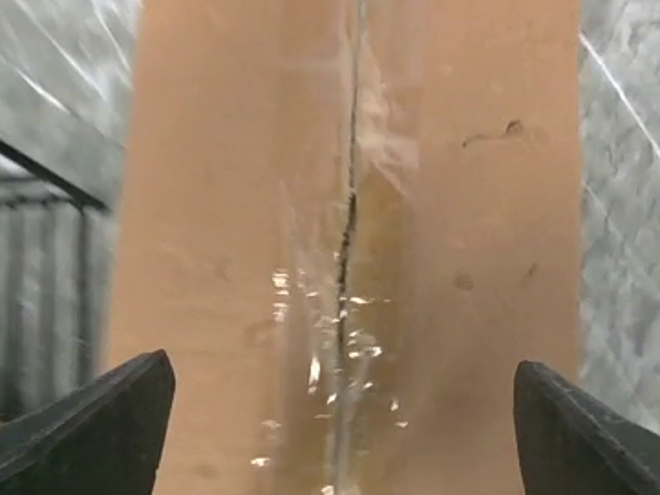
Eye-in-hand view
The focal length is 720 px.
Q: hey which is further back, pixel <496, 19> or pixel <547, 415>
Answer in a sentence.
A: Pixel <496, 19>, it's more distant.
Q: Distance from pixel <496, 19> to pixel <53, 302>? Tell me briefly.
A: Close to 24.3 cm.
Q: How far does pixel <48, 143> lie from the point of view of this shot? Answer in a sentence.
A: The depth is 37.4 cm.
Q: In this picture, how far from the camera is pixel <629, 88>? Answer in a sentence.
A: Pixel <629, 88> sits about 35.7 cm away.
